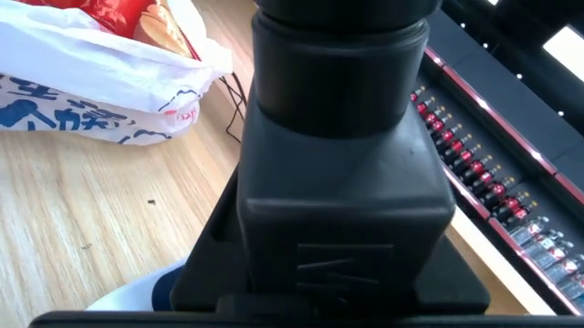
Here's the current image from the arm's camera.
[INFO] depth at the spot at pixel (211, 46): 30 cm
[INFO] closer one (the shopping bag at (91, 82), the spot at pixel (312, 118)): The spot at pixel (312, 118)
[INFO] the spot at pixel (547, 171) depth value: 142 cm
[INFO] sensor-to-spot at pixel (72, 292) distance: 14 cm
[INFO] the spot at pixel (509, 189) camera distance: 153 cm
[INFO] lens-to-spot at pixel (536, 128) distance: 154 cm
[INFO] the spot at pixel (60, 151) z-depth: 19 cm
